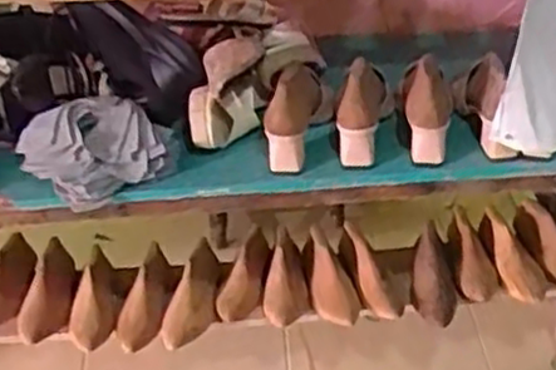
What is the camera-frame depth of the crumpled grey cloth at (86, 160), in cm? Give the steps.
Edges: (25, 172), (144, 109)
True span across the line of sight ≈ 18.7 cm
Apparent span = √((144 − 25)² + (172 − 109)²) = 135 px
Focal length ≈ 870 px
Depth = focal length × true span ÷ apparent span = 870 × 18.7 ÷ 135 = 120.5 cm
